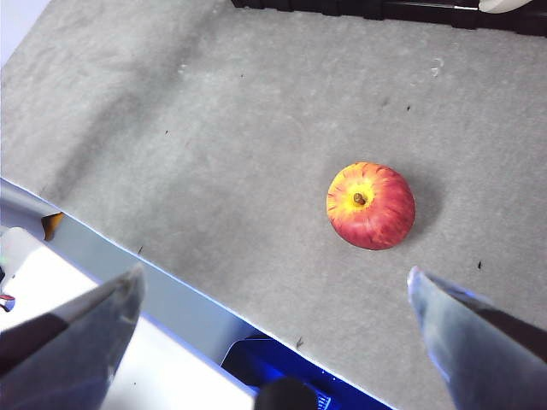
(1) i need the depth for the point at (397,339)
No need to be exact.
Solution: I'd estimate 31 centimeters.
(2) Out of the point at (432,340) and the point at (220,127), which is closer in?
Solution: Going with the point at (432,340).
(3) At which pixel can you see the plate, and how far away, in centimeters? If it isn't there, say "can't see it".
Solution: can't see it
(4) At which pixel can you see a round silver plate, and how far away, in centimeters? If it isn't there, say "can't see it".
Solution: can't see it
